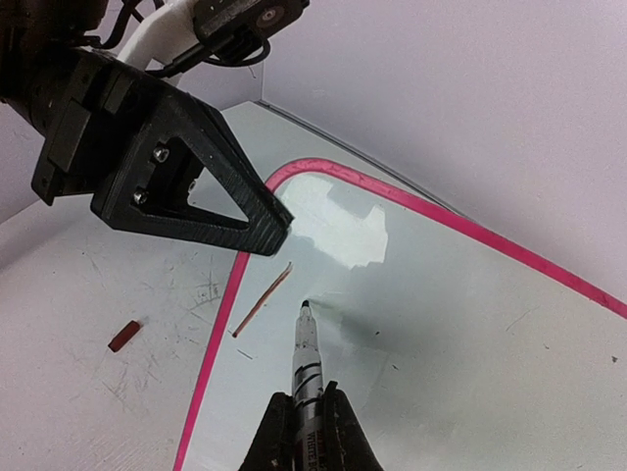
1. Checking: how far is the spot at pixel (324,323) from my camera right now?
0.146 meters
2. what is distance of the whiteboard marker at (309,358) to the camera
0.106 meters
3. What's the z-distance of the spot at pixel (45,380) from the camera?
0.269 meters
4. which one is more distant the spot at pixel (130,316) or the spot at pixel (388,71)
the spot at pixel (388,71)
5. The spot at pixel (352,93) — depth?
0.605 meters
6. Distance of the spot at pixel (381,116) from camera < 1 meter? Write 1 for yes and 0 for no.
1
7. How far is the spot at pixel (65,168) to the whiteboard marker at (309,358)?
0.116 meters
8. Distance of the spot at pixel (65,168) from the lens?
0.107 meters
